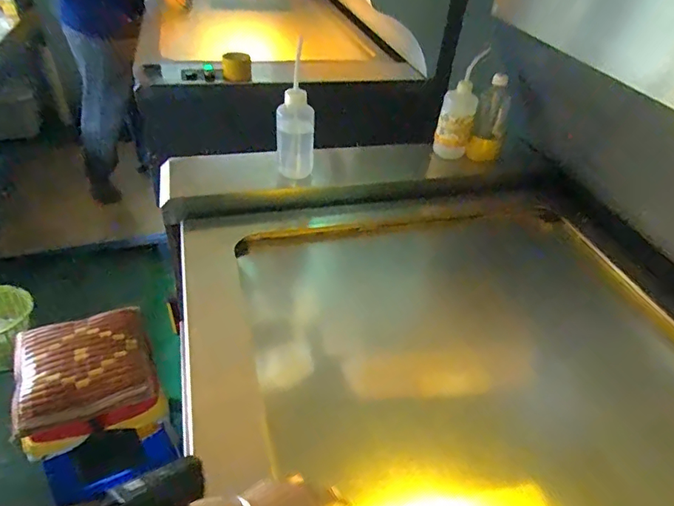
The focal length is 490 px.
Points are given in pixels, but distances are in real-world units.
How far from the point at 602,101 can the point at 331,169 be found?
2.912 feet

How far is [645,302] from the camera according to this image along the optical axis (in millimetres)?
939

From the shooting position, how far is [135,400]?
1.225m

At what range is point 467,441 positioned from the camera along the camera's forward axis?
101.3 centimetres

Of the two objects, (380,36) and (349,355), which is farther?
(380,36)

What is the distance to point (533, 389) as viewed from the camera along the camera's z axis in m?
1.017

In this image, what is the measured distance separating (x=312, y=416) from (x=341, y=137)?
887 millimetres

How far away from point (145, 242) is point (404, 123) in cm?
125.5

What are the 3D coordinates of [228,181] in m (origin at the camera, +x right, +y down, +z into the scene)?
(-0.245, -0.161, 1.111)

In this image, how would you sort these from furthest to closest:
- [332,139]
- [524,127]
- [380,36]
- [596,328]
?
1. [380,36]
2. [332,139]
3. [524,127]
4. [596,328]

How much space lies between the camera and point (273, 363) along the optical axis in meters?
1.007

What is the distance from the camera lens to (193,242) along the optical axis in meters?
0.979

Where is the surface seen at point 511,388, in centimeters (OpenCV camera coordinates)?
(37.0, 28.8, 104.4)

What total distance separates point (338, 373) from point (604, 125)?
0.759m

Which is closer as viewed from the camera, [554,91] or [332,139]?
[554,91]

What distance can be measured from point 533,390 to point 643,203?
0.457 meters

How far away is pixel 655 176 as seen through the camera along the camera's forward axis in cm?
101.7

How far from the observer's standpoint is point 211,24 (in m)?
2.392

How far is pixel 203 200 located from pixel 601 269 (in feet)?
2.700

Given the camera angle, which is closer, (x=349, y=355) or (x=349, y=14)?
(x=349, y=355)

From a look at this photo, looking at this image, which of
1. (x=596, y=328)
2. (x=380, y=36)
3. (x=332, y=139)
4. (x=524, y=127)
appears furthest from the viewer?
(x=380, y=36)

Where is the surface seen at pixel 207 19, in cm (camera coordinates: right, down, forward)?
(-63.2, -113.6, 239.3)

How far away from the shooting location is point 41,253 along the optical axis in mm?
1907
